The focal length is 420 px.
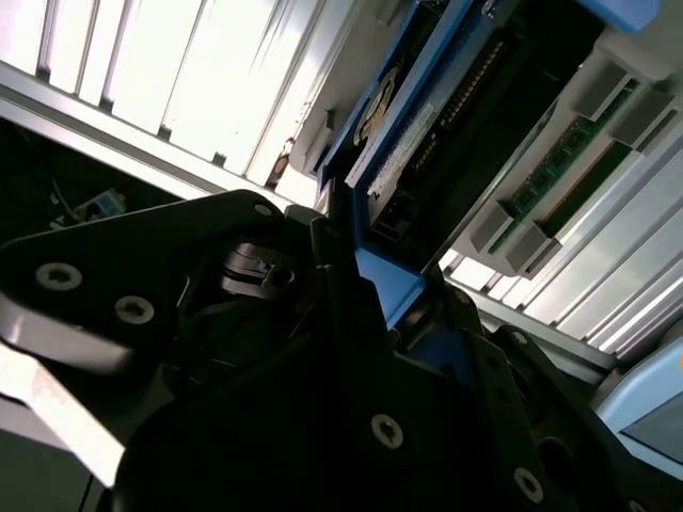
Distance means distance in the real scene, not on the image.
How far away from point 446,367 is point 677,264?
14.04 inches

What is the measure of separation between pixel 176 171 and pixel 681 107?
13.05 inches

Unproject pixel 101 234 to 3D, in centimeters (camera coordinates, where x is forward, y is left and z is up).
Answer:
(8.0, 4.5, 0.4)

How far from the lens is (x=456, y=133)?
0.12 metres

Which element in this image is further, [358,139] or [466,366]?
[358,139]

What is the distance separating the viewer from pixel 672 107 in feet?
0.83

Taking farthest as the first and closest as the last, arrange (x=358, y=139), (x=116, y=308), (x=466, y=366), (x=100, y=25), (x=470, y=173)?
(x=100, y=25) → (x=358, y=139) → (x=470, y=173) → (x=466, y=366) → (x=116, y=308)

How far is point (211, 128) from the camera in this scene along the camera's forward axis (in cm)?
28.9

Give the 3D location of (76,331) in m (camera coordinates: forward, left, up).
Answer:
(0.062, 0.039, -0.011)

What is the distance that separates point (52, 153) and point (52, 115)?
1060mm

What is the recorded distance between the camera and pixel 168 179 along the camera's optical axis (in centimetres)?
30.4

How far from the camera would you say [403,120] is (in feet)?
0.47

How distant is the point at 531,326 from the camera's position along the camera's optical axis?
383mm

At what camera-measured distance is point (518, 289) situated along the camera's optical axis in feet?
1.18

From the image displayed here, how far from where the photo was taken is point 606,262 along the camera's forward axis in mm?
348

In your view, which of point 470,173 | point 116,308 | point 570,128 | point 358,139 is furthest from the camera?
point 570,128

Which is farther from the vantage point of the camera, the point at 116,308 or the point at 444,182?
the point at 444,182

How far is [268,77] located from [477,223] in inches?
7.01

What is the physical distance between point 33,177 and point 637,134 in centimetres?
139.3

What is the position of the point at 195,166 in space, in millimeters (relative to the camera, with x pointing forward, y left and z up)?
(302, 103, 62)

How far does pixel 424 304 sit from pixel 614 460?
0.202ft

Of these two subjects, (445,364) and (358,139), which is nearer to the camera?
(445,364)

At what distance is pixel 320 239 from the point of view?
0.11m
